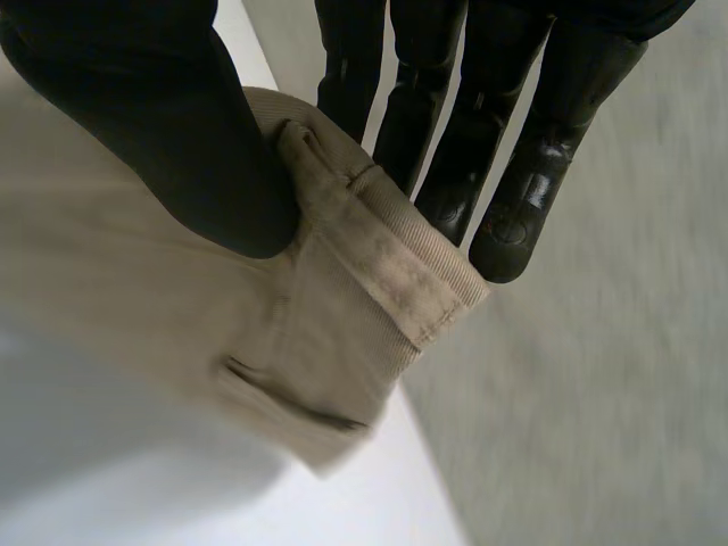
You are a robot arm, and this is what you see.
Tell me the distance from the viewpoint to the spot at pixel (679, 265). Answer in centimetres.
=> 47.4 centimetres
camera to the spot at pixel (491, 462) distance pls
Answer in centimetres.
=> 53.9 centimetres
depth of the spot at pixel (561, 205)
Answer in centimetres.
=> 51.9 centimetres
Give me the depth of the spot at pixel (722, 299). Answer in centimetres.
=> 45.9 centimetres
